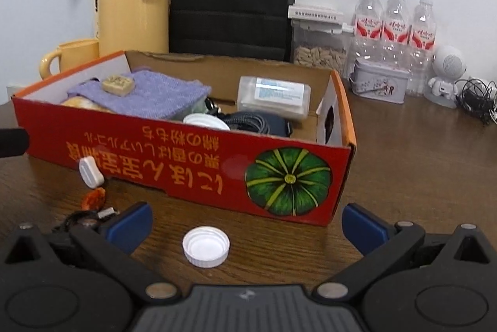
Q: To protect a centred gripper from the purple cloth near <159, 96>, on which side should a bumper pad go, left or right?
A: left
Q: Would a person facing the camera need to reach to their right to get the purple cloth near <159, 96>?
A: yes
